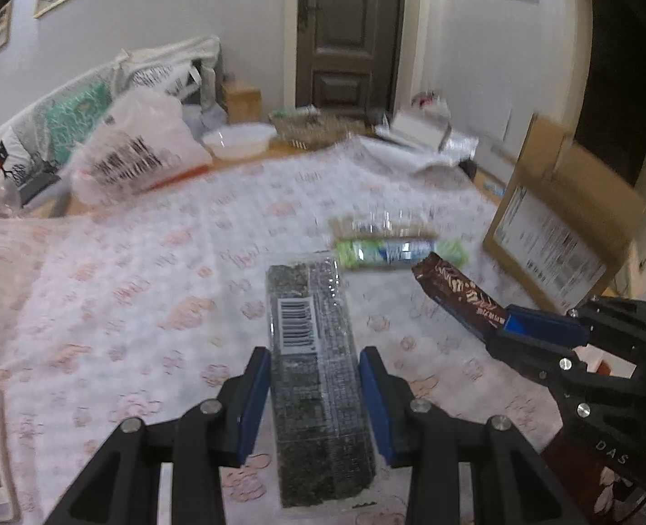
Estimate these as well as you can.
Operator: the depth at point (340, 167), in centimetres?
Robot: 44.9
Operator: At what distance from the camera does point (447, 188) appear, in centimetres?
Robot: 43.2
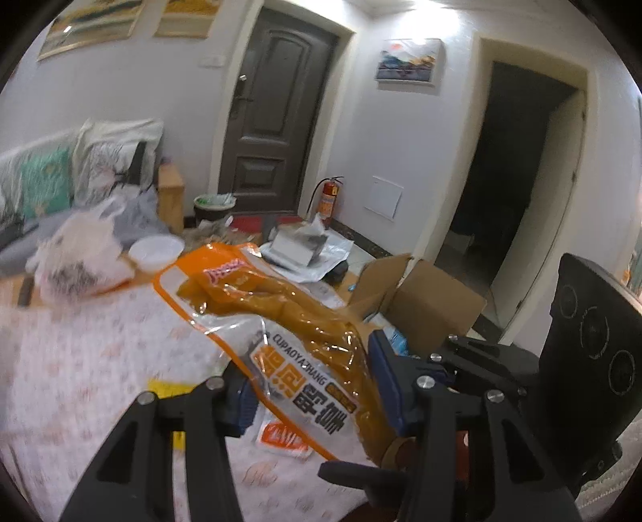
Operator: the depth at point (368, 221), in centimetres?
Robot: 201.6
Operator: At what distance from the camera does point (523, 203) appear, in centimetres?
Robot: 185.4
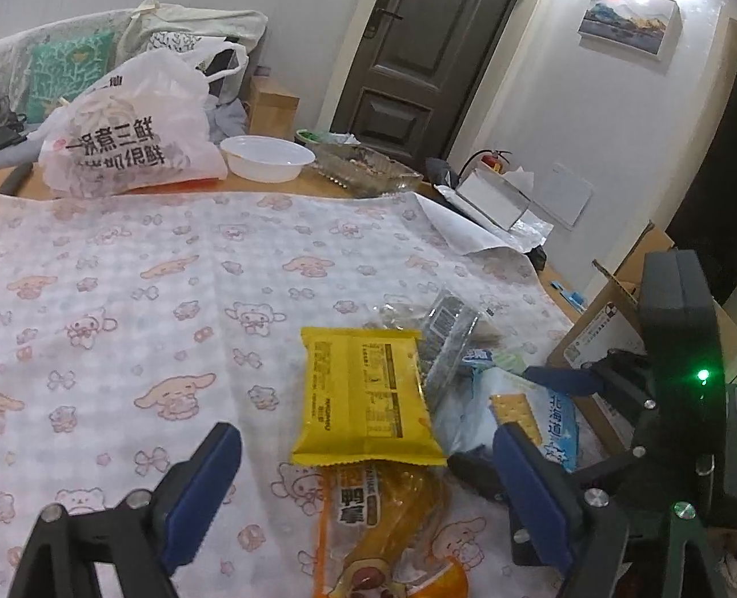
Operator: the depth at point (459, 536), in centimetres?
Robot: 16.3
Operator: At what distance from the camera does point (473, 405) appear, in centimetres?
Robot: 19.9
